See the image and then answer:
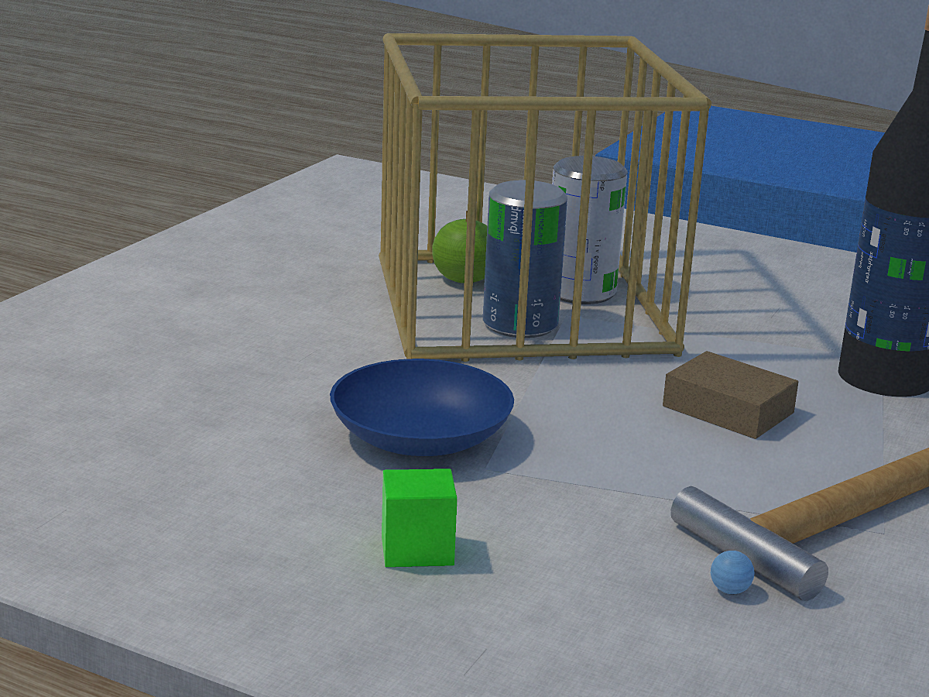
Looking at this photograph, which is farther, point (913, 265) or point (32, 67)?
point (32, 67)

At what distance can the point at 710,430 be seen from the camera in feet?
3.575

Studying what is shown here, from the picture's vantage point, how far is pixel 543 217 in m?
1.191

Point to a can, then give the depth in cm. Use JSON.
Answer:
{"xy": [598, 227], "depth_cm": 128.0}

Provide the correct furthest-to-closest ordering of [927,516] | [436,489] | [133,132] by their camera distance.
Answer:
[133,132] > [927,516] > [436,489]

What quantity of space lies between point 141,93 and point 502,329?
3.450 m

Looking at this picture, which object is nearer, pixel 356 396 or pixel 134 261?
pixel 356 396

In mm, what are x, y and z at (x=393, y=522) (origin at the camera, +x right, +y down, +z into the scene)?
(-43, 106, 884)

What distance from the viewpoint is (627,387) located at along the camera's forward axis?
1153 mm

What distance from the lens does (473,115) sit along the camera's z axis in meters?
1.105

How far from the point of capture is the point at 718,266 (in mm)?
1422

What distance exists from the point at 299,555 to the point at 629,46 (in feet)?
2.092

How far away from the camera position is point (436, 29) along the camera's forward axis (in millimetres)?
5510

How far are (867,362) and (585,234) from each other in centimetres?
24.7

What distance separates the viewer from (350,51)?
5.100m

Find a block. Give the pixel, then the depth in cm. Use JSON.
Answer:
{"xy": [419, 517], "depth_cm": 88.5}

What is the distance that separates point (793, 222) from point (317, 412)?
182.7cm

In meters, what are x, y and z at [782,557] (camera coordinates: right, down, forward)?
(0.194, 0.128, 0.883)

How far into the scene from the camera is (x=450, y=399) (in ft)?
3.598
